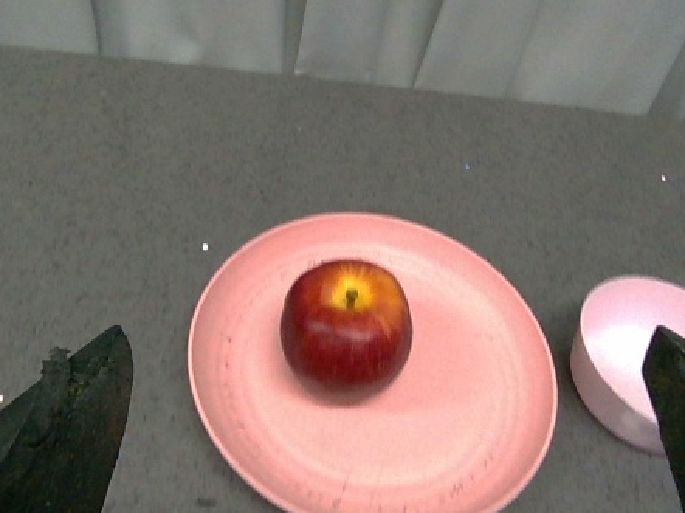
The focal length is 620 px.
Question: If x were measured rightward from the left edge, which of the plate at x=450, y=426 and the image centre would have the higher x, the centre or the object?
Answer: The object.

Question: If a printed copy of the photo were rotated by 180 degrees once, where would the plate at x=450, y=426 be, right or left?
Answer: Left.

